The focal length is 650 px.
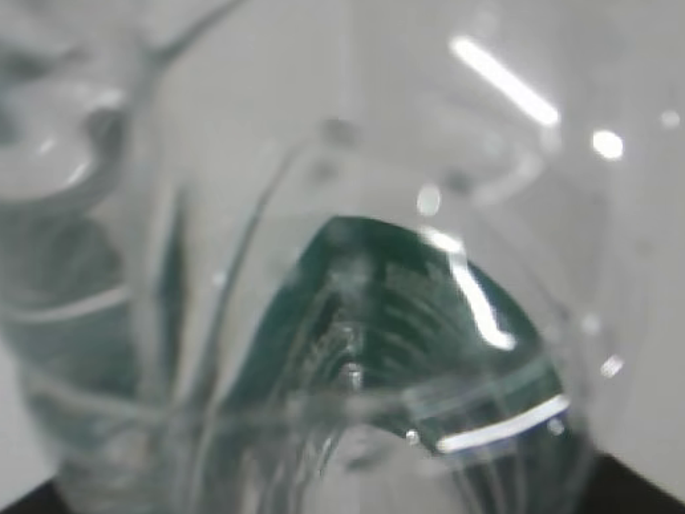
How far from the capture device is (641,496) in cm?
7.6

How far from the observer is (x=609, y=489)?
0.253ft

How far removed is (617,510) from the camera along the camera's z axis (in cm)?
7.2

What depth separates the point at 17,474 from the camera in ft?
0.913
